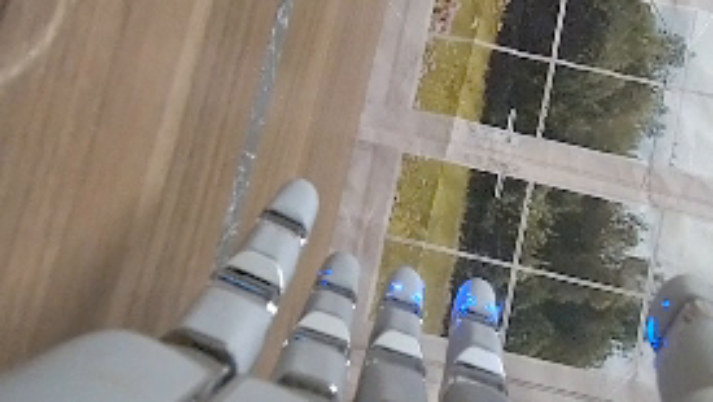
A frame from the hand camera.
As far as I can tell, point <426, 136> is 565mm from the camera.
The z-distance from the camera to point <659, 35> is 553mm.
Point <71, 22> lies at a distance from point <325, 130> of about 286mm.
Of point <496, 97> and point <325, 130>, the more distant from the viewpoint is point <496, 97>.
Point <626, 133> is at a depth of 538mm.
